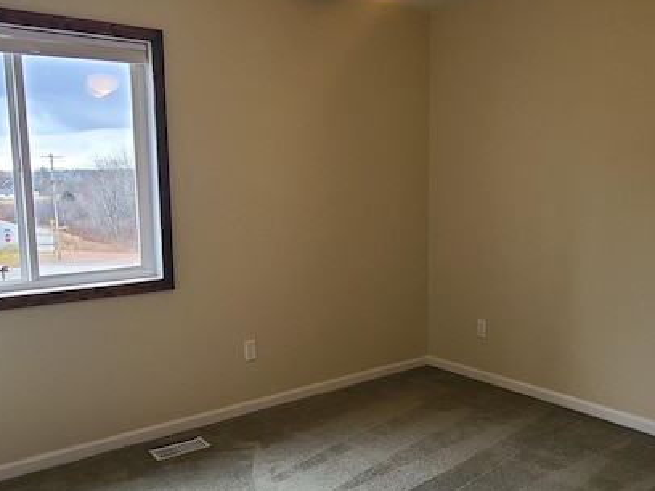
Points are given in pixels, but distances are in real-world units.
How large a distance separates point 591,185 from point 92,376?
2.77 m

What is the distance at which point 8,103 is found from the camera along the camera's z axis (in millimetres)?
2636

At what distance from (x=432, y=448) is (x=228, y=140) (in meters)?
1.91

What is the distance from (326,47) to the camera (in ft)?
11.5

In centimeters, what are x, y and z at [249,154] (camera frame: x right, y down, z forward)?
(-43, -50, 329)

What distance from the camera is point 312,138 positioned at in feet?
11.6

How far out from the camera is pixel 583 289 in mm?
3311

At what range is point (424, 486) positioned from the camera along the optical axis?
8.43 feet

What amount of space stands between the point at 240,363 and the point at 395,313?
1200 millimetres

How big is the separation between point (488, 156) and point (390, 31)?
101 centimetres

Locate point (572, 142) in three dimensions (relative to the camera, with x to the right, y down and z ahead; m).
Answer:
(1.35, -0.57, 3.29)

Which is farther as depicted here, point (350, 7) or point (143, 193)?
point (350, 7)

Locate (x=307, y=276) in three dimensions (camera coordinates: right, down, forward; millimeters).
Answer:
(-122, 189, 3600)

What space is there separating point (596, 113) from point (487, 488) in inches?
78.5

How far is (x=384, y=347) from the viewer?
13.2 ft

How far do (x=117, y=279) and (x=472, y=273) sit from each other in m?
2.21

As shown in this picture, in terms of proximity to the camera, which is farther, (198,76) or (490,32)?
(490,32)

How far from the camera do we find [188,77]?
9.97 ft

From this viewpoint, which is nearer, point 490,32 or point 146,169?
point 146,169

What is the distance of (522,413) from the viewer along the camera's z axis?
3.35 meters

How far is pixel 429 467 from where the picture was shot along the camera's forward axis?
8.99 feet
